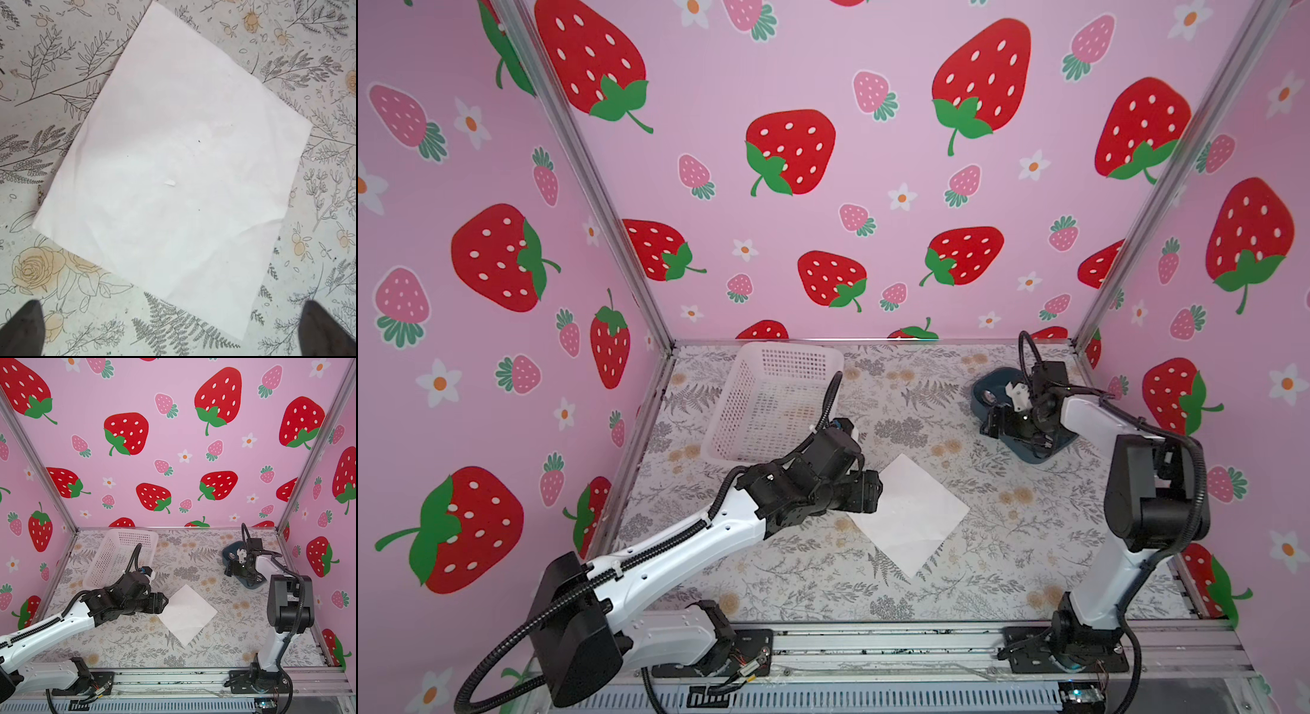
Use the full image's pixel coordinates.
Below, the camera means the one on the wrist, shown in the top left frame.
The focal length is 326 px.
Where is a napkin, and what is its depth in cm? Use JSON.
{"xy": [174, 170], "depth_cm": 27.1}
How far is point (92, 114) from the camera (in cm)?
25.4
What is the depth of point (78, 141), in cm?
24.7
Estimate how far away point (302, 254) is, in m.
0.311
